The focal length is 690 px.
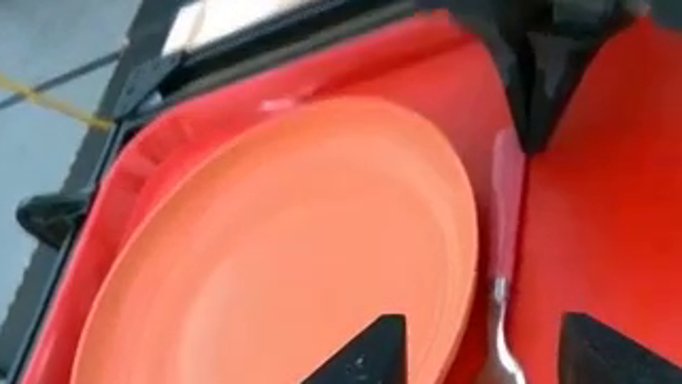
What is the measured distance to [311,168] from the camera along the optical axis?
41.6 cm

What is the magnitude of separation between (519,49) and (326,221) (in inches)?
5.78

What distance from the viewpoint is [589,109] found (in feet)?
1.149

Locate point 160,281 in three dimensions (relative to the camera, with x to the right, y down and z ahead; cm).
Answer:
(-10.8, 5.4, 42.8)

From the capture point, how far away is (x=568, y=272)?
30.1 centimetres

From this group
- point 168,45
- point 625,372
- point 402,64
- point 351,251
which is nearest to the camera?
point 625,372

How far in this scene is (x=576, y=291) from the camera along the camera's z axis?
11.51 inches

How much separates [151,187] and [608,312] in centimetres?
35.8

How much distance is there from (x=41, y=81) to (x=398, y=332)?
361.2cm

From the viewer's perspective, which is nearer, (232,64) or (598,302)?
(598,302)

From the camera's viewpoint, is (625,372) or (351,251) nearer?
(625,372)

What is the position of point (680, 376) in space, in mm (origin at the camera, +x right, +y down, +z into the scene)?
(40, 22, 76)

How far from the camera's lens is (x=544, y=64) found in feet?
1.022

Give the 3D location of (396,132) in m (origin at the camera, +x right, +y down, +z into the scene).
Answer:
(0.030, -0.031, 0.370)

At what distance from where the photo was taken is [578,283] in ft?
0.964

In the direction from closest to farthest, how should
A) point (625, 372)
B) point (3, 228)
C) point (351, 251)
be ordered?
point (625, 372) → point (351, 251) → point (3, 228)

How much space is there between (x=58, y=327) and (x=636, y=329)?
0.357 m

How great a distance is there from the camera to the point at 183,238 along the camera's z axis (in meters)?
0.437

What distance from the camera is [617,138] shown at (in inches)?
12.97

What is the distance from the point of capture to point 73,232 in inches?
20.84

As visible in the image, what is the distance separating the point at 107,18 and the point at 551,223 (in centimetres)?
341.0

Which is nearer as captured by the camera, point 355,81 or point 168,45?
point 355,81

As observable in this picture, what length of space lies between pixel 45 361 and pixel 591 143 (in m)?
0.352
